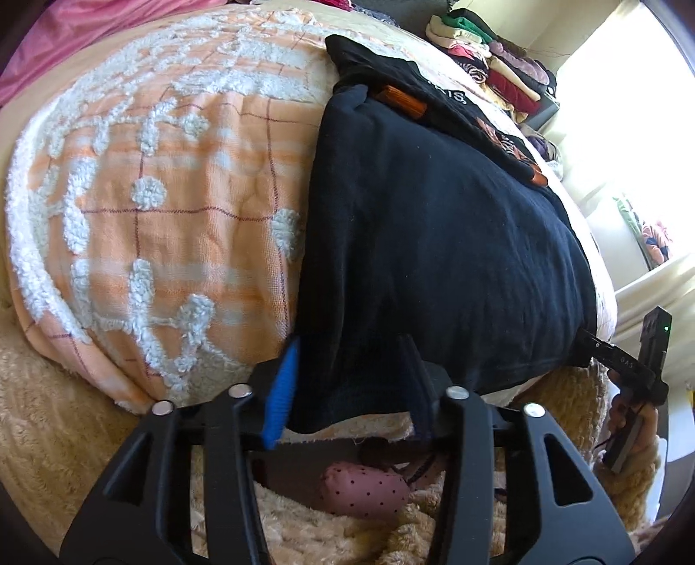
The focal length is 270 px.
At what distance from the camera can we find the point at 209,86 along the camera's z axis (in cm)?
13.0

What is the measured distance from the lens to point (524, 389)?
0.260 meters

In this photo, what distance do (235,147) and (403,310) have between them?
4.68 inches

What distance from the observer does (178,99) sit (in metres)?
0.115

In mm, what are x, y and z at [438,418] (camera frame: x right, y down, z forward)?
(27, 42, 68)

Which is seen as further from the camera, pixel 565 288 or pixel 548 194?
pixel 548 194

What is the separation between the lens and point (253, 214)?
0.112 meters

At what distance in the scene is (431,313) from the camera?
13.3 centimetres

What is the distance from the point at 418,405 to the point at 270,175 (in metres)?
0.117

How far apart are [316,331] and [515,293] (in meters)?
0.157

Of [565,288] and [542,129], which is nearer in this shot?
[565,288]

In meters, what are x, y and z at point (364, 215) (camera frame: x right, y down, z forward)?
(0.008, -0.030, 0.125)

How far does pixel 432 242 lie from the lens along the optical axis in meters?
0.143

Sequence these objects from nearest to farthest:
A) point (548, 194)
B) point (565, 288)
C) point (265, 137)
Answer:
point (265, 137)
point (565, 288)
point (548, 194)

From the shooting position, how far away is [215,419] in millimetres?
61

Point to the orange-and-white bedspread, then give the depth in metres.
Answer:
(174,174), 0.103 metres

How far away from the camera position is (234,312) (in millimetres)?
104

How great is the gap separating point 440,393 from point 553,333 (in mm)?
213
